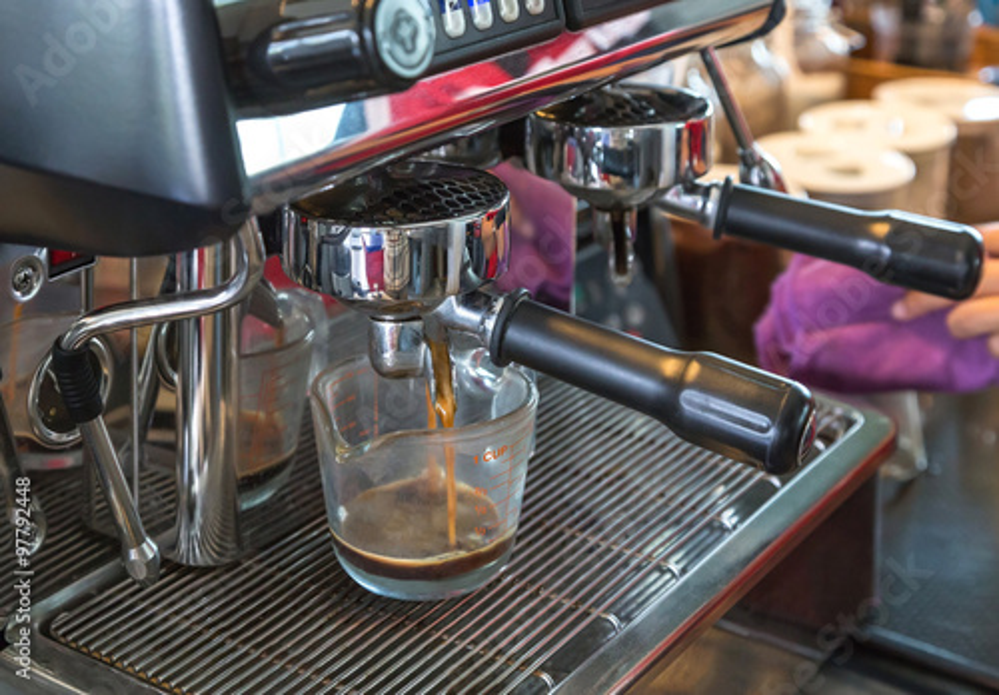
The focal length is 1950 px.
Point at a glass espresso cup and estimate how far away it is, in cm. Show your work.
Position in the image: (424, 474)
Edge pixels: (414, 600), (456, 354)
Apparent size = √((456 − 414)² + (600 − 354)²) = 250 px
Physical size ≈ 7.6 cm
Depth = focal length × physical size ÷ apparent size = 1950 × 7.6 ÷ 250 = 59.3 cm
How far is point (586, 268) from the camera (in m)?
0.869
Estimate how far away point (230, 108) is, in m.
0.453
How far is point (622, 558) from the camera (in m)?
0.631
